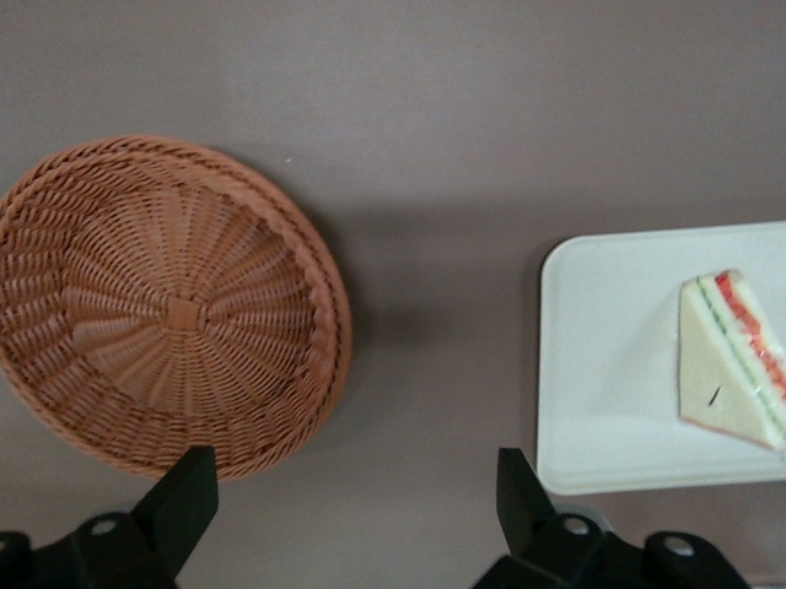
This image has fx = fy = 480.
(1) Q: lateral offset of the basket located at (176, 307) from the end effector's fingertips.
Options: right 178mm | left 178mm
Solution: left 178mm
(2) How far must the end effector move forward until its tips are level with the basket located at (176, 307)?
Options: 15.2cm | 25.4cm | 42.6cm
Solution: 25.4cm
